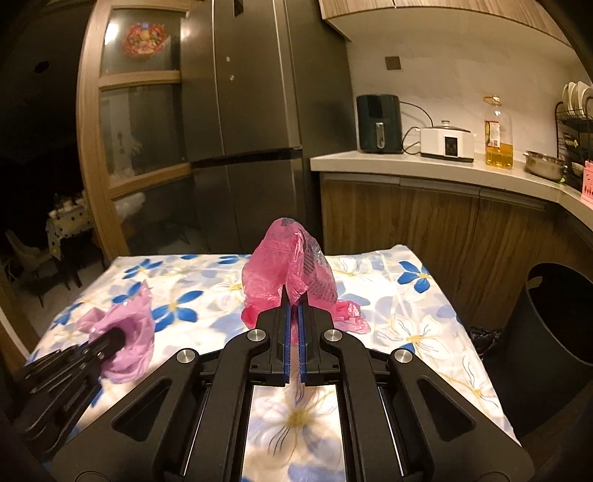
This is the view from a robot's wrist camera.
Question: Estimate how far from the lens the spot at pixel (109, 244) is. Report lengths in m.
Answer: 0.856 metres from the camera.

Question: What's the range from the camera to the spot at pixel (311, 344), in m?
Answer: Depth: 0.081 metres.

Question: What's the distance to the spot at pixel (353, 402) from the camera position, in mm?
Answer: Approximately 50 millimetres.

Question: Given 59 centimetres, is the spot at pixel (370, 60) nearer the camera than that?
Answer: no

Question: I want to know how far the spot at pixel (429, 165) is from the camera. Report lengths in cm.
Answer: 60.4 centimetres from the camera.

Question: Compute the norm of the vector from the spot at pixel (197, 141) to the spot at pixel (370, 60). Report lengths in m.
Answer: Somewhere around 1.090 metres.

